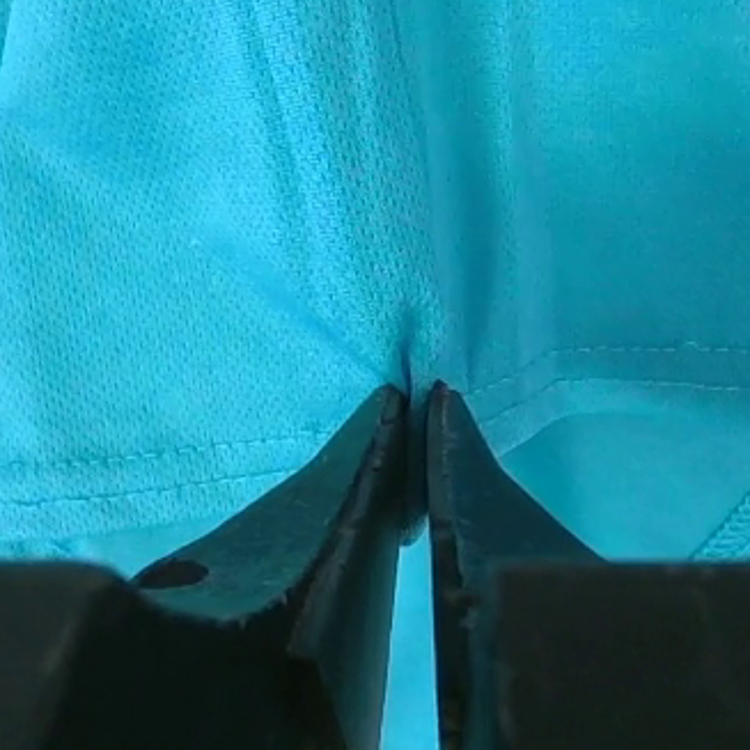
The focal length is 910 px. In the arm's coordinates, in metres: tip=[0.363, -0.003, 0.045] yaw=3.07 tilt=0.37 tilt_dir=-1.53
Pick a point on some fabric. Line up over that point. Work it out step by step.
Fabric: at (161, 104)
Where the gripper would land: (421, 358)
Offset right in the image ≈ -0.044 m
Offset up in the image ≈ 0.043 m
Image right, in the arm's axes = (cos(yaw), sin(yaw)) = (cos(3.07), sin(3.07)) = (-0.997, 0.072)
Image up, in the arm's axes = (-sin(yaw), cos(yaw)) = (-0.072, -0.997)
Move = offset right * image right + offset up * image up = -0.044 * (-0.997, 0.072) + 0.043 * (-0.072, -0.997) = (0.041, -0.046) m
Goal = tip + move = (0.363, -0.003) + (0.041, -0.046) = (0.404, -0.049) m
Distance to move = sqrt(0.041^2 + (-0.046)^2) = 0.062 m
Lined up already (within 0.02 m)? 0.062 >= 0.02, so no
